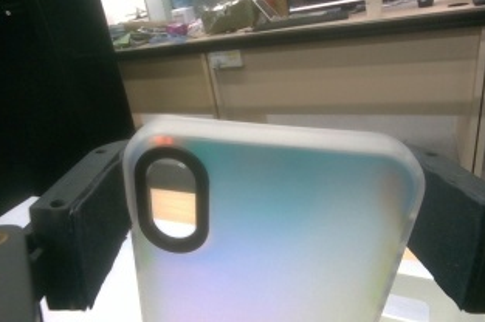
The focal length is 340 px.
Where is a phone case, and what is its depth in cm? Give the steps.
Position in the image: (310, 192)
Edges: (132, 219), (414, 219)
Size in the image = 414 - 132 = 282 px
Physical size: about 6.9 cm
Depth = focal length * physical size / size in the image = 340 * 6.9 / 282 = 8.3 cm
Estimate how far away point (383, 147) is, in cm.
7.5
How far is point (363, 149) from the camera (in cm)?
7.5
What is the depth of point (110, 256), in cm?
8.5
